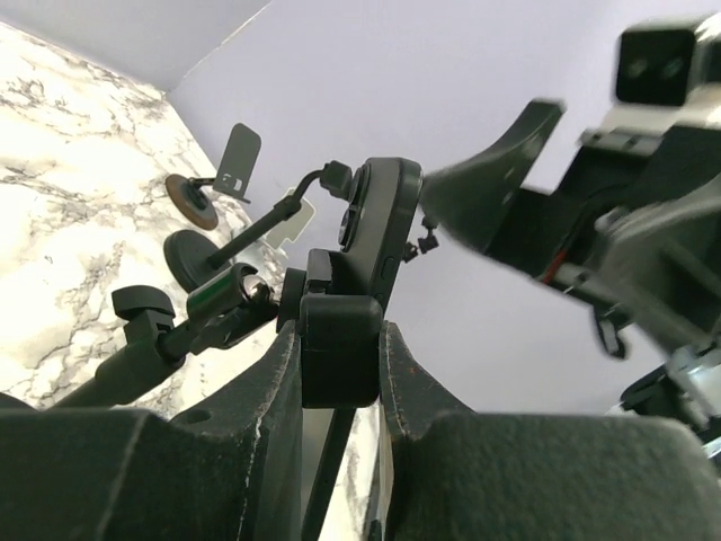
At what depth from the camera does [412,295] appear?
811 millimetres

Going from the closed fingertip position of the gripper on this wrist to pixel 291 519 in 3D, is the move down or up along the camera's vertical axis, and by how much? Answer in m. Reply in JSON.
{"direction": "down", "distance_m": 0.038}

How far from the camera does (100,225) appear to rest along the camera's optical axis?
1.410ft

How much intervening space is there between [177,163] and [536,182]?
583 millimetres

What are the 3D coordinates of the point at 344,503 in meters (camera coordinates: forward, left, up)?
(0.526, 0.024, -0.272)

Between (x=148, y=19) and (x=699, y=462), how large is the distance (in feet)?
2.573

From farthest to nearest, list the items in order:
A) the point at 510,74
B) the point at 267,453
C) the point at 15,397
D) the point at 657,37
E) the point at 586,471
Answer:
the point at 510,74, the point at 15,397, the point at 657,37, the point at 267,453, the point at 586,471

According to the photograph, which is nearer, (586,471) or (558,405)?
(586,471)

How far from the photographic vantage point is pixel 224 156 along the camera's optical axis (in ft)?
1.908

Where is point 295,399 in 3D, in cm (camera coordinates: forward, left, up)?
(10.5, 1.6, -2.9)

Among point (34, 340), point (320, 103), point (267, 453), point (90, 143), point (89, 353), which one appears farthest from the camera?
point (320, 103)

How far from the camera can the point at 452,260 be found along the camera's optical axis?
0.790m

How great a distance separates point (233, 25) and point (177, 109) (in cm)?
18.3

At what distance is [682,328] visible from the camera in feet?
0.569

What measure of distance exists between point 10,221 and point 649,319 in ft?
1.396

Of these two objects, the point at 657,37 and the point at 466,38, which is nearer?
the point at 657,37

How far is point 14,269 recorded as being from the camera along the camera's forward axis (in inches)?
12.56

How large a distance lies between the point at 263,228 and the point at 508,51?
524 mm

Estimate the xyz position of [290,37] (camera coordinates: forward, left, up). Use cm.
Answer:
(77.2, 13.1, 41.9)

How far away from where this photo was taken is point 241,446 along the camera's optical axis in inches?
2.42

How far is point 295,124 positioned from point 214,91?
0.164 m

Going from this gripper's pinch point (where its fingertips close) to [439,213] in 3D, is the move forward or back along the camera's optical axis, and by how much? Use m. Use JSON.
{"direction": "forward", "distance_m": 0.079}

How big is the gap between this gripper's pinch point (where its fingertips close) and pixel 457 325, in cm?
68.7

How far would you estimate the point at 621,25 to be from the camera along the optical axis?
2.293 ft

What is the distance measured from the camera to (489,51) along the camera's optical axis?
73.4 cm

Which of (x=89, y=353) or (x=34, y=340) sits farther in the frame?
(x=89, y=353)

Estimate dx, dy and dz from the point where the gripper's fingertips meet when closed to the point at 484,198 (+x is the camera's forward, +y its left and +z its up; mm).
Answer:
(94, -73, 61)
